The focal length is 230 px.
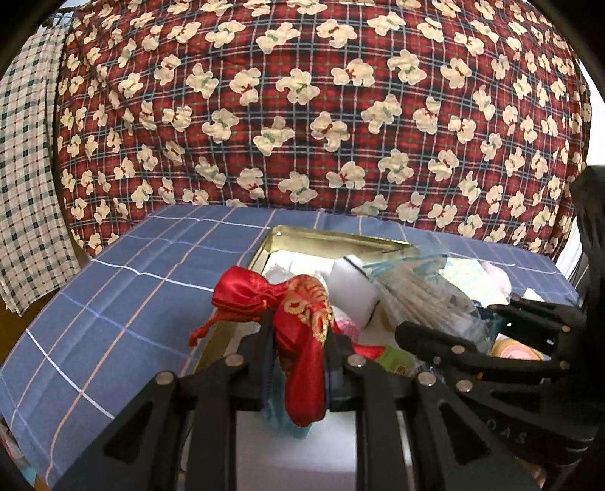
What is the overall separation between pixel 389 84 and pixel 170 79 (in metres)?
0.431

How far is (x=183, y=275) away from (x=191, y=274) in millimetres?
11

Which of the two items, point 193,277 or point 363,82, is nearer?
point 193,277

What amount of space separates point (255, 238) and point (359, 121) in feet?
0.920

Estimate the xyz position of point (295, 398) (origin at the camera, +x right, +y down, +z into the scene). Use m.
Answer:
(0.000, 0.051, 0.074)

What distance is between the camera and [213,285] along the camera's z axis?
27.1cm

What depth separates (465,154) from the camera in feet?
1.160

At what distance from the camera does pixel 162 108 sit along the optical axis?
0.352m

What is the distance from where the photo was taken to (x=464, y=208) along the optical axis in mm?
429

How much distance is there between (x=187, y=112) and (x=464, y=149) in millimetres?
575

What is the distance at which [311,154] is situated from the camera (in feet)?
1.315

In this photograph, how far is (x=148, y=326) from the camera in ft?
0.669

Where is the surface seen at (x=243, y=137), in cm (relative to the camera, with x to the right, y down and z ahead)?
(-10.0, -23.1, 39.0)

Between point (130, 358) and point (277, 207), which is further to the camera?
point (277, 207)

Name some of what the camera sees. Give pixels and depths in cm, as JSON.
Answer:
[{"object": "red satin pouch", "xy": [302, 340], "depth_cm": 9.4}]

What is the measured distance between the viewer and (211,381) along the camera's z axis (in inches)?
2.59

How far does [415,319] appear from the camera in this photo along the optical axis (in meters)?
0.126

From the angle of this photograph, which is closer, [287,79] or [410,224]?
[287,79]
